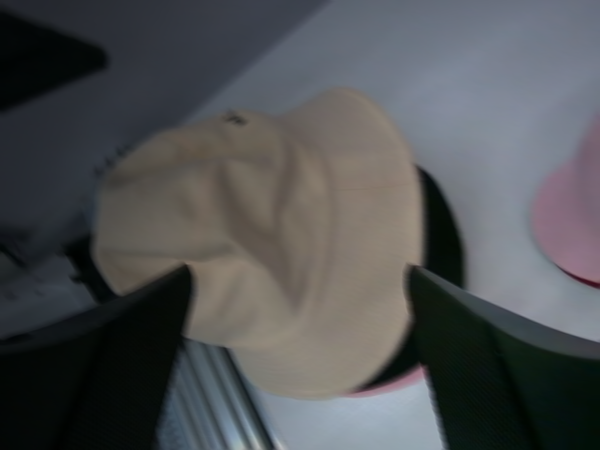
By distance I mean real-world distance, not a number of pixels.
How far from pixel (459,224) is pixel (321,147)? That's roughly 254 mm.
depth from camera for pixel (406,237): About 239 mm.
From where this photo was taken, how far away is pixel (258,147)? 255 mm.
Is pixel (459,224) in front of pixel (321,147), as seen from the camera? No.
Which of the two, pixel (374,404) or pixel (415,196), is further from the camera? Farther: pixel (374,404)
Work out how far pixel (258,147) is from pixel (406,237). Around 117 mm, point to point.
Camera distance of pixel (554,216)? Roughly 396 mm from the viewpoint.
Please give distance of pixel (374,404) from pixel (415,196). Around 275 mm, point to point.
